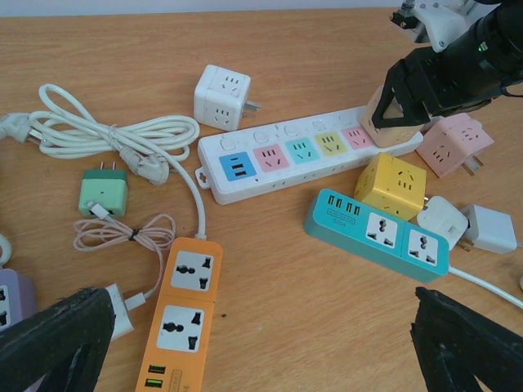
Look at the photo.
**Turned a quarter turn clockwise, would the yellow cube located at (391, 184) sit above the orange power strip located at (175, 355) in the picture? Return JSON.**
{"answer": "no"}

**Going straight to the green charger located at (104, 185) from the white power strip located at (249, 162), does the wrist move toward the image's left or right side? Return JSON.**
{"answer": "left"}

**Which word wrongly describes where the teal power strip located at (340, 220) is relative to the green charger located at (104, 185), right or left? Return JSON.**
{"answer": "left"}

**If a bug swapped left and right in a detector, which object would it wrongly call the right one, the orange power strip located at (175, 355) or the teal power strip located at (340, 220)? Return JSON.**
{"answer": "the orange power strip"}

